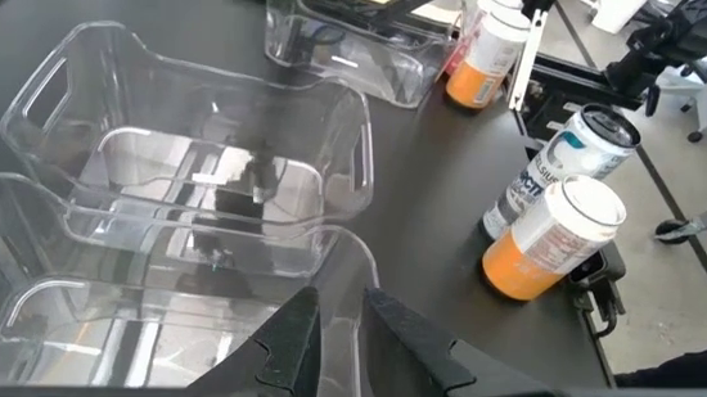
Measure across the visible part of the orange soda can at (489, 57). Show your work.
Real span ≈ 6.3 cm
Edge pixels: (469, 46), (510, 68)
Span in pixels = √((510 - 469)² + (68 - 46)²) = 47 px
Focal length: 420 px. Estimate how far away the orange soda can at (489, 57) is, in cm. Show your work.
Depth = focal length · real span / span in pixels = 420 · 6.3 / 47 = 56.3 cm
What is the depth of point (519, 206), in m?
0.416
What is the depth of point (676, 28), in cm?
66.2
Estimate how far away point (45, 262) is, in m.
0.294
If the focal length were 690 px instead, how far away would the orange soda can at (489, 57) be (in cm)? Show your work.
Depth = focal length · real span / span in pixels = 690 · 6.3 / 47 = 92.5 cm
